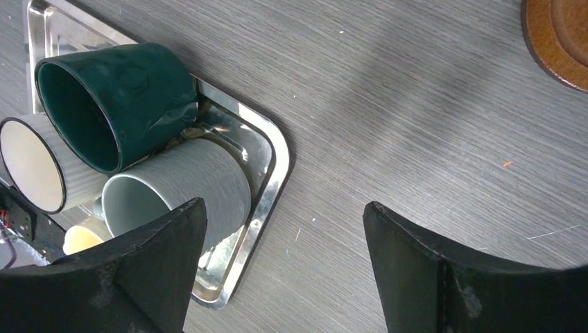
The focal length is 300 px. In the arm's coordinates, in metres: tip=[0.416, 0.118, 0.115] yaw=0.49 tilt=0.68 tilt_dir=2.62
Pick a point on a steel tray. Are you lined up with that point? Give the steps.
Steel tray: at (64, 31)
Where the gripper would land if lowered straight down: (337, 157)
Error right in the image ~ -0.308 m
Error up in the image ~ 0.109 m
Image right, in the arm's axes = (cos(yaw), sin(yaw)) = (cos(0.49), sin(0.49)) = (0.882, 0.471)
Image up, in the arm's axes = (-sin(yaw), cos(yaw)) = (-0.471, 0.882)
Move = error right * image right + error up * image up = -0.308 * (0.882, 0.471) + 0.109 * (-0.471, 0.882) = (-0.323, -0.049) m
Goal = tip + move = (0.416, 0.118) + (-0.323, -0.049) = (0.093, 0.069) m
Length of the move = sqrt((-0.323)**2 + (-0.049)**2) = 0.327 m
Lined up (within 0.02 m)? 0.327 >= 0.02, so no
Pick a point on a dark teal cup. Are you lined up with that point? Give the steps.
Dark teal cup: at (117, 91)
Where the gripper would land if lowered straight down: (337, 157)
Error right in the image ~ -0.134 m
Error up in the image ~ 0.052 m
Image right, in the arm's axes = (cos(yaw), sin(yaw)) = (cos(0.49), sin(0.49)) = (0.882, 0.471)
Image up, in the arm's axes = (-sin(yaw), cos(yaw)) = (-0.471, 0.882)
Move = error right * image right + error up * image up = -0.134 * (0.882, 0.471) + 0.052 * (-0.471, 0.882) = (-0.143, -0.017) m
Goal = tip + move = (0.416, 0.118) + (-0.143, -0.017) = (0.273, 0.101) m
Length of the move = sqrt((-0.143)**2 + (-0.017)**2) = 0.144 m
Lined up (within 0.02 m)? 0.144 >= 0.02, so no
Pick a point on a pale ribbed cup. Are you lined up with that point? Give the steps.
Pale ribbed cup: at (57, 183)
Where the gripper would land if lowered straight down: (337, 157)
Error right in the image ~ -0.210 m
Error up in the image ~ -0.023 m
Image right, in the arm's axes = (cos(yaw), sin(yaw)) = (cos(0.49), sin(0.49)) = (0.882, 0.471)
Image up, in the arm's axes = (-sin(yaw), cos(yaw)) = (-0.471, 0.882)
Move = error right * image right + error up * image up = -0.210 * (0.882, 0.471) + (-0.023) * (-0.471, 0.882) = (-0.174, -0.119) m
Goal = tip + move = (0.416, 0.118) + (-0.174, -0.119) = (0.242, -0.001) m
Length of the move = sqrt((-0.174)**2 + (-0.119)**2) = 0.211 m
Lined up (within 0.02 m)? 0.211 >= 0.02, so no
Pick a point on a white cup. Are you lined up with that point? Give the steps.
White cup: at (195, 171)
Where the gripper would land if lowered straight down: (337, 157)
Error right in the image ~ -0.102 m
Error up in the image ~ -0.011 m
Image right, in the arm's axes = (cos(yaw), sin(yaw)) = (cos(0.49), sin(0.49)) = (0.882, 0.471)
Image up, in the arm's axes = (-sin(yaw), cos(yaw)) = (-0.471, 0.882)
Move = error right * image right + error up * image up = -0.102 * (0.882, 0.471) + (-0.011) * (-0.471, 0.882) = (-0.085, -0.058) m
Goal = tip + move = (0.416, 0.118) + (-0.085, -0.058) = (0.331, 0.060) m
Length of the move = sqrt((-0.085)**2 + (-0.058)**2) = 0.103 m
Lined up (within 0.02 m)? 0.103 >= 0.02, so no
